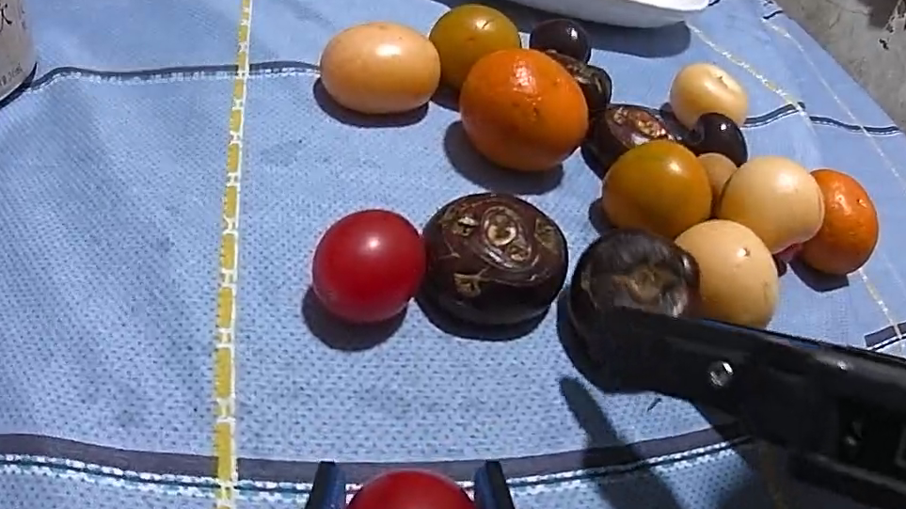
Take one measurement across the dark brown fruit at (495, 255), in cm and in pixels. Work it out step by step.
True size ~ 3.8 cm
Endpoints: (494, 326), (497, 194)
Size in the image = sqrt((497 - 494)**2 + (326 - 194)**2) = 132 px
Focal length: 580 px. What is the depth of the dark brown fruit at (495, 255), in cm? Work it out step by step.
Distance from the camera = focal length * true size / size in the image = 580 * 3.8 / 132 = 16.7 cm
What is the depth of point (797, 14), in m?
1.23
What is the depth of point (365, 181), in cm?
18.9
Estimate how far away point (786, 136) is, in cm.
26.2
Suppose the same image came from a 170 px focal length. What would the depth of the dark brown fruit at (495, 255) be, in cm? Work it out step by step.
Distance from the camera = focal length * true size / size in the image = 170 * 3.8 / 132 = 4.9 cm
